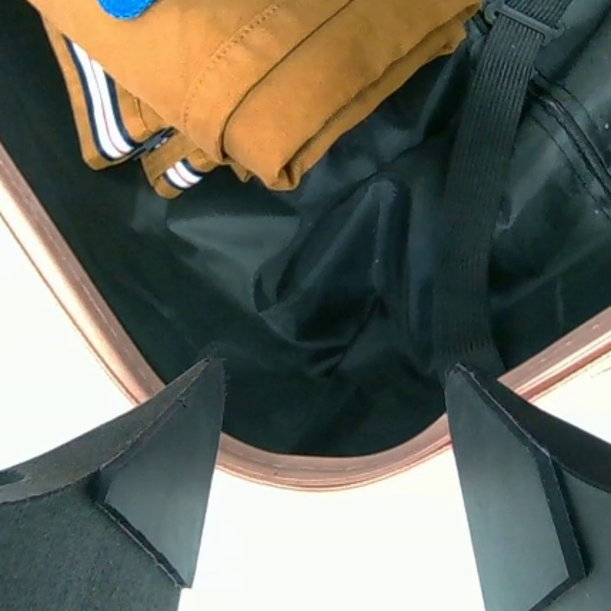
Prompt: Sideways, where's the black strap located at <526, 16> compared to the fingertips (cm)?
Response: Approximately 7.9 centimetres right.

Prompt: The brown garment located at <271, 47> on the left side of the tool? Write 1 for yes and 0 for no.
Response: 1

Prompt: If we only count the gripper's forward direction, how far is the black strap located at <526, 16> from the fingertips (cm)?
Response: Estimated 15.5 centimetres.

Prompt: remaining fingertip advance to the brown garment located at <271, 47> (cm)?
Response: Around 8.6 centimetres forward.

